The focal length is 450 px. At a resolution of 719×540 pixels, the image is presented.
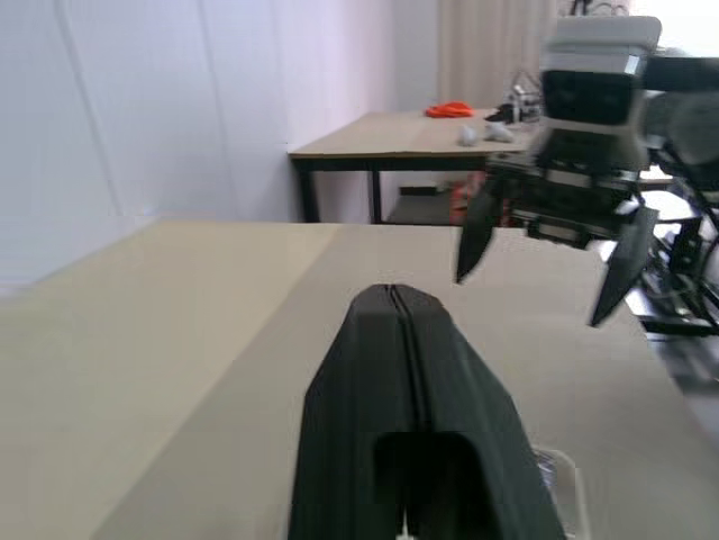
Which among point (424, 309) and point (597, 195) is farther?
point (597, 195)

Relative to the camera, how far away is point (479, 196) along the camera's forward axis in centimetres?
25.5

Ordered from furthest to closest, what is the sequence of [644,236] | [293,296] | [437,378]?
[293,296], [644,236], [437,378]

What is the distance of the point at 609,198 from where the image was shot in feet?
0.746

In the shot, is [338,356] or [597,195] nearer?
[338,356]

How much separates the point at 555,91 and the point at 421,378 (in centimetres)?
19.9

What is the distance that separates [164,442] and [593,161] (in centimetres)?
35.0

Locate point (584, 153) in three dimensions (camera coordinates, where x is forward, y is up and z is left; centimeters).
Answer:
(22.8, 6.1, -11.8)

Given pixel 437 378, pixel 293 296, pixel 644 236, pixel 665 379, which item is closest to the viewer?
pixel 437 378

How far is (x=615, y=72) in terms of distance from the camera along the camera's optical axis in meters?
0.188

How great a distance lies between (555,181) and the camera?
0.238m

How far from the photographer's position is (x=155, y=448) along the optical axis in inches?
13.18

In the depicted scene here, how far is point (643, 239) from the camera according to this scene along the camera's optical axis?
21.9 cm

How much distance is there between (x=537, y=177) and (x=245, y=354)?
0.317 m

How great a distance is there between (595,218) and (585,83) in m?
0.069

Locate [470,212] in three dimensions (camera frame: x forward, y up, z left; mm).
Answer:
(268, 36, -68)

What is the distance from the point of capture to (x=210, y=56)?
0.981 m

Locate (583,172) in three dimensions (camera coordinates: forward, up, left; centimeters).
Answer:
(23.0, 5.2, -11.8)

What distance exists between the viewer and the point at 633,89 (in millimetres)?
191

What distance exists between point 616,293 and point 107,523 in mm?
328

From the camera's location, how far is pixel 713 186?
0.288 meters

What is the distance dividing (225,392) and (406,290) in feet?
1.114
